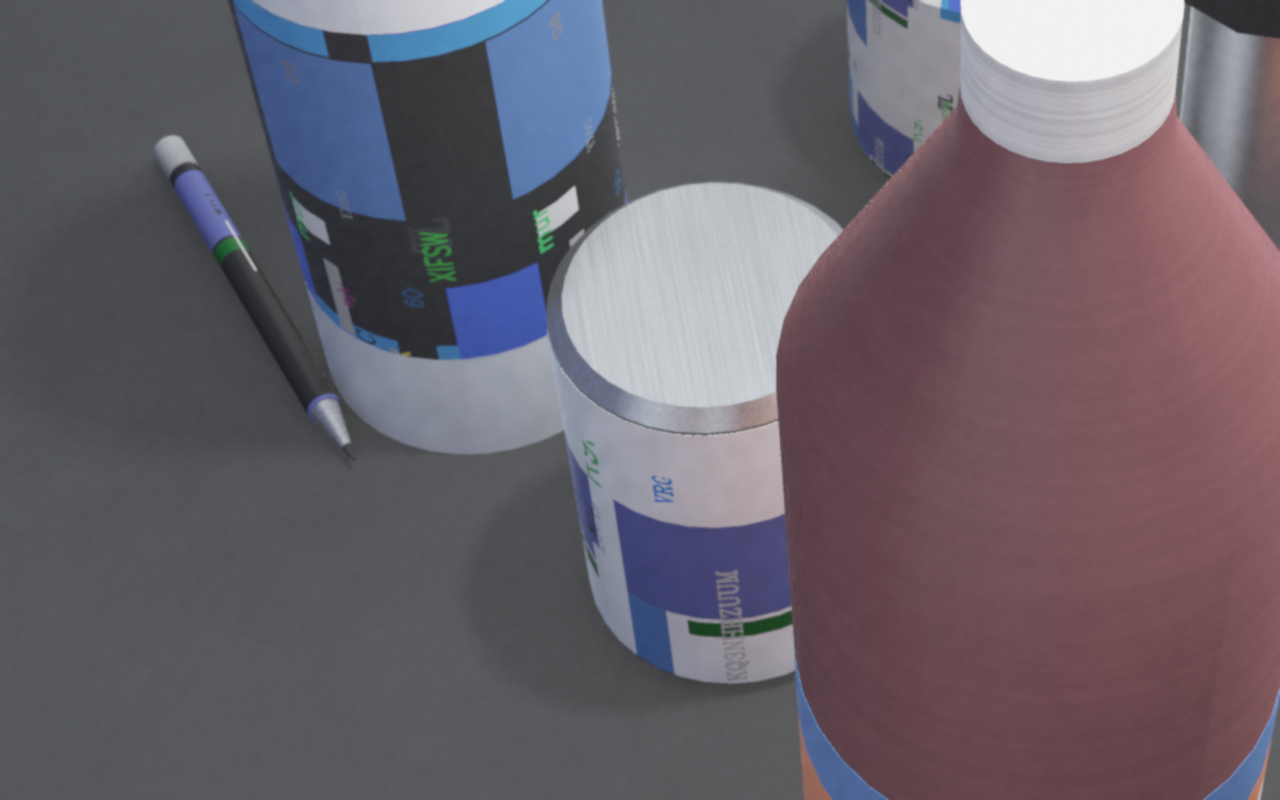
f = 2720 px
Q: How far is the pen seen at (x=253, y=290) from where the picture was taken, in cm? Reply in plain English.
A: That's 75.6 centimeters.
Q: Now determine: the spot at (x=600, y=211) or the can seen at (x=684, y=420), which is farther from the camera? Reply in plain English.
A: The spot at (x=600, y=211) lies farther out.
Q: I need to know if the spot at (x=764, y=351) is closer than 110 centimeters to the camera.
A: Yes.
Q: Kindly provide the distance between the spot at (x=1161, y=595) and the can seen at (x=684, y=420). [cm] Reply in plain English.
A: Somewhere around 19.5 centimeters.
